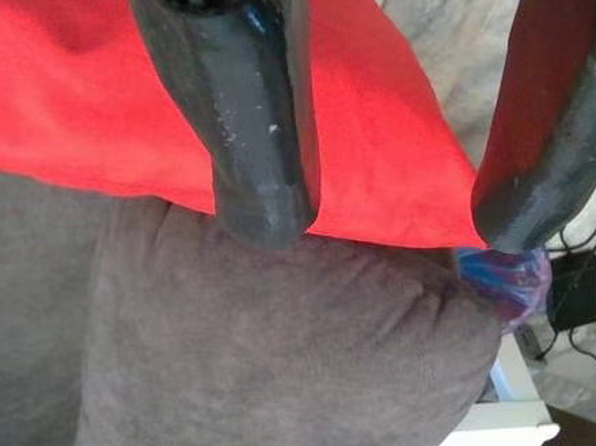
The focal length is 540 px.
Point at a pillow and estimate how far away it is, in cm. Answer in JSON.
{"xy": [270, 391], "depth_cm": 30.6}
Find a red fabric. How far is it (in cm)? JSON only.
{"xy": [38, 84], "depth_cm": 21.6}
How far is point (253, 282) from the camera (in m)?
0.29
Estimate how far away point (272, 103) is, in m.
0.06
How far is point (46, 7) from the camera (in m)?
0.22
